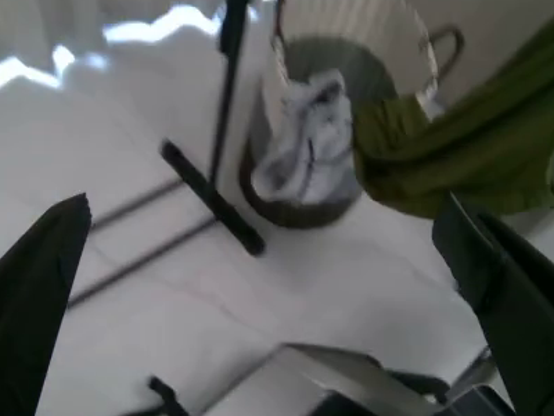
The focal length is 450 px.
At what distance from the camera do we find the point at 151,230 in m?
1.049

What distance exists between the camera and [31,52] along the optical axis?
3.927ft

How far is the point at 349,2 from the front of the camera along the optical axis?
1.078 metres

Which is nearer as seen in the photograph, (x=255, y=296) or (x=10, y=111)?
(x=255, y=296)

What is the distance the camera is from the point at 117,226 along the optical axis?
1.035m

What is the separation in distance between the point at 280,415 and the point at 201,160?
0.751 metres

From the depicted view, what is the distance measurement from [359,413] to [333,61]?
845 mm

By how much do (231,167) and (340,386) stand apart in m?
0.685

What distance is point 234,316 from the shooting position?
0.978 meters

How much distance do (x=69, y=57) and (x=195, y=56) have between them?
0.397 meters

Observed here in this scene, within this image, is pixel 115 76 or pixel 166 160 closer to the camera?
pixel 166 160

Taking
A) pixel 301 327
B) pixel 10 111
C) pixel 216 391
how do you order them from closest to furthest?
pixel 216 391 → pixel 301 327 → pixel 10 111

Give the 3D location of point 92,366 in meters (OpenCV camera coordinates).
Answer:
(-0.364, 0.315, 0.843)

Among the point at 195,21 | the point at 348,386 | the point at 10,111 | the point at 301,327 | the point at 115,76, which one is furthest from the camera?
the point at 195,21

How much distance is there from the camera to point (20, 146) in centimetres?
110.8

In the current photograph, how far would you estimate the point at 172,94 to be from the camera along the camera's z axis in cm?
134.3

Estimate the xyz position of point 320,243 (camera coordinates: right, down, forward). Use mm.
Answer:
(109, 89, 1140)

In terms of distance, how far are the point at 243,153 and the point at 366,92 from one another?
13.55 inches

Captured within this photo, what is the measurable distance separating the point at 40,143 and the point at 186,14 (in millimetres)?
711

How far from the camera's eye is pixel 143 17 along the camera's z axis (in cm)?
142.1

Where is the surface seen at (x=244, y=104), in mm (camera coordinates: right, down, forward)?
(-99, -316, 1376)

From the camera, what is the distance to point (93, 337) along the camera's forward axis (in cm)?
87.6
